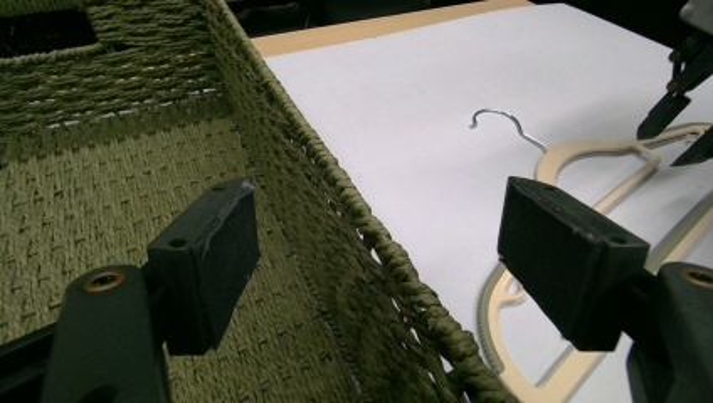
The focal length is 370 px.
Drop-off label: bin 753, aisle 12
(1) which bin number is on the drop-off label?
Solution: The drop-off label says bin 753.
(2) What distance is the point at (222,229) from the camera at? Use millimeters.
Solution: 82 mm
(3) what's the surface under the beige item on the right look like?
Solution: It's a plain white surface.
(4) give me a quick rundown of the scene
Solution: A green woven basket fills the left side, with black gripper fingers in the foreground. To the right, beige hanger parts with a metal hook lie on a white surface. Part of another black gripper shows at the upper right.
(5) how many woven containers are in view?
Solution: There is one woven container.
